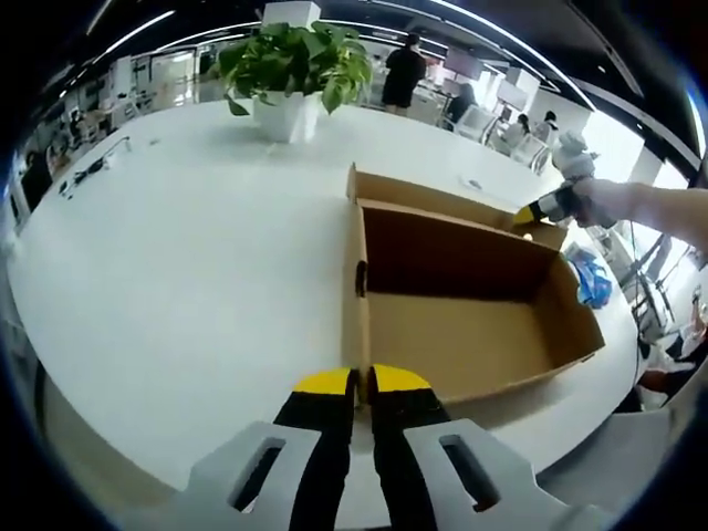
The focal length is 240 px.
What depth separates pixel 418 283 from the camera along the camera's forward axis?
0.826 ft

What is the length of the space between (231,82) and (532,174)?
4.351ft

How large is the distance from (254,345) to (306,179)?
0.285m

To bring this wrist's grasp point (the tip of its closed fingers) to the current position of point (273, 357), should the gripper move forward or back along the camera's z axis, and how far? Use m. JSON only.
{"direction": "forward", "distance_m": 0.056}

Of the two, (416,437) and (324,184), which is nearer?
(416,437)

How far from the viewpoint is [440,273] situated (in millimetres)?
244

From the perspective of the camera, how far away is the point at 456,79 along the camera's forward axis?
7.684 ft

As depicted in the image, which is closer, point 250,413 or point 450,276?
point 250,413

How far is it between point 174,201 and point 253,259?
0.207m

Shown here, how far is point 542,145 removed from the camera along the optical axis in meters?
2.151

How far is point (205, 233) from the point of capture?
25.0 cm

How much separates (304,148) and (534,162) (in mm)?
3388

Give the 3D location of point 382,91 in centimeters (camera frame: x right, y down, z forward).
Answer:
(24.3, -215.9, 234.4)

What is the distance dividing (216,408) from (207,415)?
1.1 cm

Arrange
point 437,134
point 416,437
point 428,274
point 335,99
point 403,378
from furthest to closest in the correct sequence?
point 437,134 → point 335,99 → point 428,274 → point 403,378 → point 416,437

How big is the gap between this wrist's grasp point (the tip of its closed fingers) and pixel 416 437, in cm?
7.2

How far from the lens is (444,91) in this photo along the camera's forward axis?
2428 mm

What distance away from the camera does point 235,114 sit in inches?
16.80

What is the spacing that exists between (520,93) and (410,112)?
1952mm

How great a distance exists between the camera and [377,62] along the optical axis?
3.968 metres

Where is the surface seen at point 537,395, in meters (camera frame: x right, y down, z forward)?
(0.212, 0.161, 0.190)

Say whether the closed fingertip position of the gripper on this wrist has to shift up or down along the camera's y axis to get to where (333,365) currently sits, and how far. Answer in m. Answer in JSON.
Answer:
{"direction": "down", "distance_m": 0.038}

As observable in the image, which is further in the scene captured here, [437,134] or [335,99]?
[437,134]

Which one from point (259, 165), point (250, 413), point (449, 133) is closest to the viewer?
point (250, 413)

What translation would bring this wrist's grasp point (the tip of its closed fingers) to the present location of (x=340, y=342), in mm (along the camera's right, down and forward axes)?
(-18, 21, 79)

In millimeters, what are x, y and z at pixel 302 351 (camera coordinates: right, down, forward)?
(-53, 77, 191)

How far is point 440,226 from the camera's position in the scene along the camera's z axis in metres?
0.205
